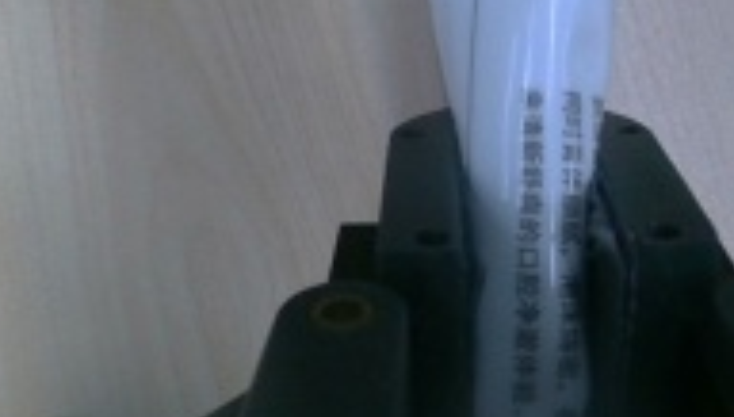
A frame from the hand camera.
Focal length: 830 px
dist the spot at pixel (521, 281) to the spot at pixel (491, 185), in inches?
0.4 in
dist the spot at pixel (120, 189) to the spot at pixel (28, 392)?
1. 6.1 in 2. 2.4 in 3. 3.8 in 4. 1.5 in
4
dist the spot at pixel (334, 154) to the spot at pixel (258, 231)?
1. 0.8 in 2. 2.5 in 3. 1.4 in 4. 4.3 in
1
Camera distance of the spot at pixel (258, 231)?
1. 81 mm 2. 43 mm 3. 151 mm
3
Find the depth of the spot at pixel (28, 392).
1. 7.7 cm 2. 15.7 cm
2
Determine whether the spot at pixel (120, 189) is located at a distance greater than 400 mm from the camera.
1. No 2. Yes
1
